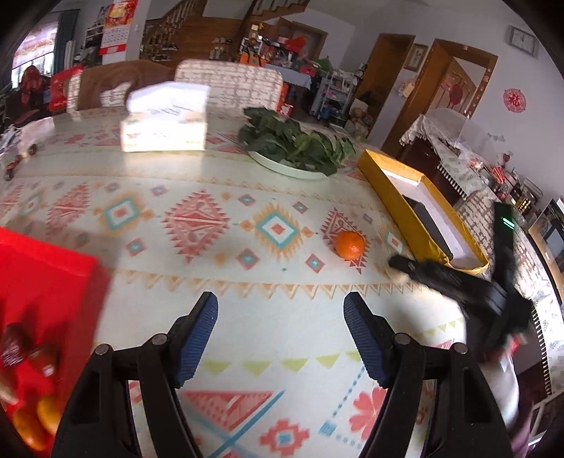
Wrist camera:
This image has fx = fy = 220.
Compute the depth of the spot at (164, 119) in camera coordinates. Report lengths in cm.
About 25.3 centimetres
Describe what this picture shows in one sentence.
Black gripper fingers reach over a table with a patterned cloth that holds a red container, a plate of green leaves, a small orange round item and a yellow box, with a cluttered room behind.
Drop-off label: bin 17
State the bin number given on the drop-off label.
The drop-off label gives bin 17.
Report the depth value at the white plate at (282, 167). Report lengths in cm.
About 31.2 centimetres
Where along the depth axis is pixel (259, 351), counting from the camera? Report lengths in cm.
About 15.1 centimetres
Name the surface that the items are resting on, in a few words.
A table with a patterned tablecloth
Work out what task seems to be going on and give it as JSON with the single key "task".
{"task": "picking up and sorting small items on a table"}
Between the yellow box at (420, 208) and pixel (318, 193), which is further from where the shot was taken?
The yellow box at (420, 208)
